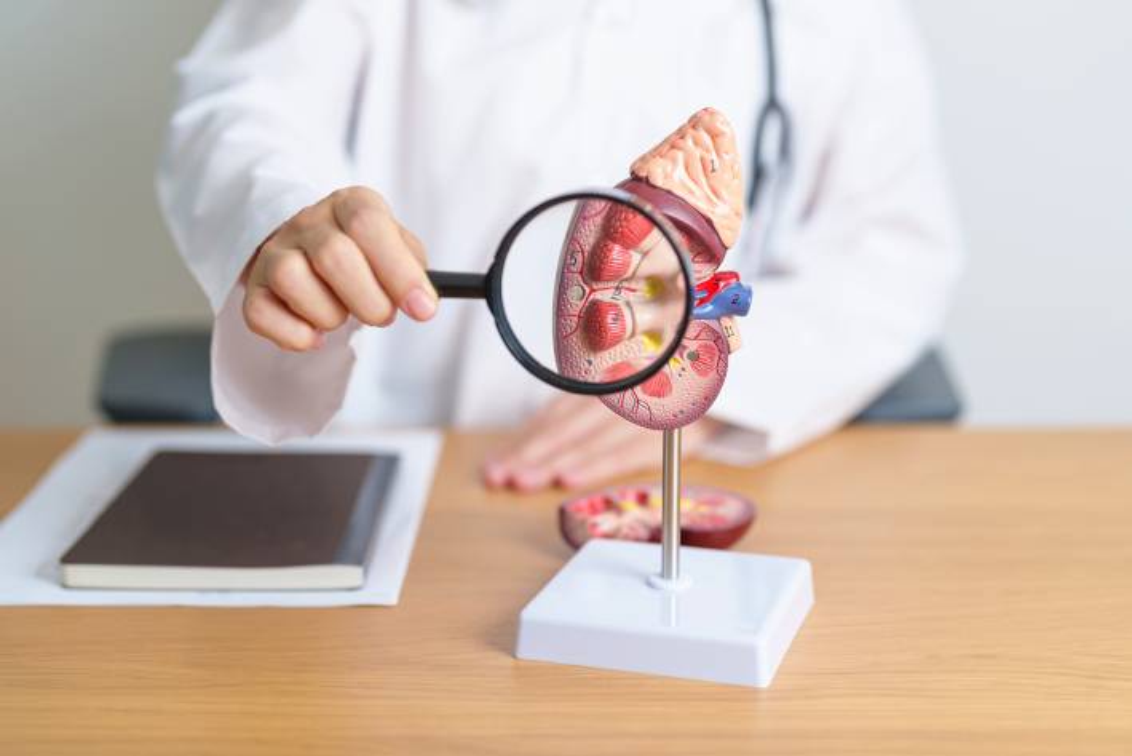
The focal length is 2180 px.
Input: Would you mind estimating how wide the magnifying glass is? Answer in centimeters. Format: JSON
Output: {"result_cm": 9.0}
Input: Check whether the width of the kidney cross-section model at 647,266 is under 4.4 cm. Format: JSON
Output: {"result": false}
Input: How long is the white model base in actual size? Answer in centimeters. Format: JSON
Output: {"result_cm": 13.3}
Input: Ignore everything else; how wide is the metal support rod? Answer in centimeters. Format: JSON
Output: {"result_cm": 0.8}
